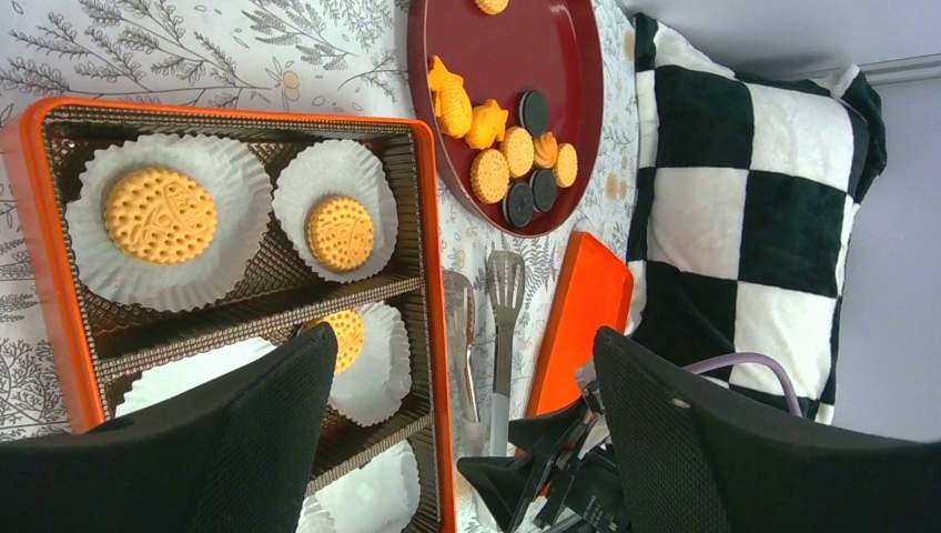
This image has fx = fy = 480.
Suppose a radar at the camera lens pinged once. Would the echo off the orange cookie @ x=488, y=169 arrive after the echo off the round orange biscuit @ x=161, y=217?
Yes.
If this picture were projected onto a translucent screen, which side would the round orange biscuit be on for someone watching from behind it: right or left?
Right.
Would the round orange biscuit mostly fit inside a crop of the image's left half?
Yes.
